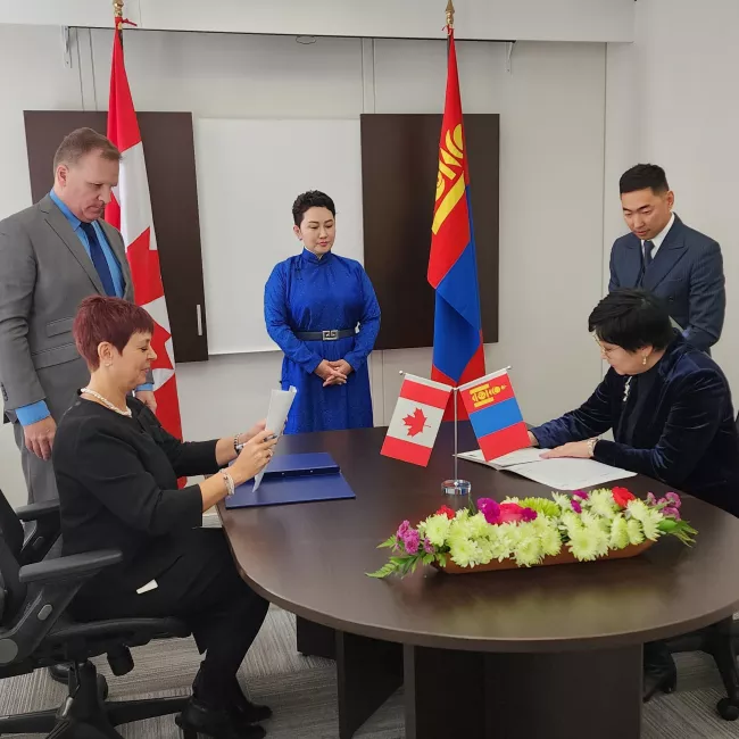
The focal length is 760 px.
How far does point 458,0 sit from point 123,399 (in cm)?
324

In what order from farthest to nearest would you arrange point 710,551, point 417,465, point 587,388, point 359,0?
point 587,388 > point 359,0 > point 417,465 > point 710,551

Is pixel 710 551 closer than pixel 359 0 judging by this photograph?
Yes

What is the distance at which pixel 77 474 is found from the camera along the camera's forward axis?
186cm

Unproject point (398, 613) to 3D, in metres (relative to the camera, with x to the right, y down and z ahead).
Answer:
(0.05, 0.44, 1.38)

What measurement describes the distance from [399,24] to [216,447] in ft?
9.23

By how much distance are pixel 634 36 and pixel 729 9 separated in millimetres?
814

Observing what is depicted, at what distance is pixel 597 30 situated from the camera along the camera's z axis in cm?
441

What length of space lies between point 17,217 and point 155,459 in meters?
1.14

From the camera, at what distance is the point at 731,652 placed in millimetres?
2393

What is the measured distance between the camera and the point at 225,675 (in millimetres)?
2094

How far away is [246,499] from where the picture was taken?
206 cm

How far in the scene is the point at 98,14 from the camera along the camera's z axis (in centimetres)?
375

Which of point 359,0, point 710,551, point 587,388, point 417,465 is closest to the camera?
point 710,551

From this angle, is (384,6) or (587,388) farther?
(587,388)

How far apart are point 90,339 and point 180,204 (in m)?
2.30

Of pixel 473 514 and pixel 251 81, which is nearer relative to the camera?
pixel 473 514

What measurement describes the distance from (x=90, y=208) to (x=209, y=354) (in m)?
1.71

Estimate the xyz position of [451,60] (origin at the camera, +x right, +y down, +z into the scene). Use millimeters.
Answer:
(441, -1650, 4086)

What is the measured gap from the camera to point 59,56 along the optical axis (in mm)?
3900

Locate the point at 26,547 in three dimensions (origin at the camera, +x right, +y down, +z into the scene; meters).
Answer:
(-0.99, 0.51, 2.21)

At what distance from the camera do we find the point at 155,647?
2.92m

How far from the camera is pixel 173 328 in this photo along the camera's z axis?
4215 mm
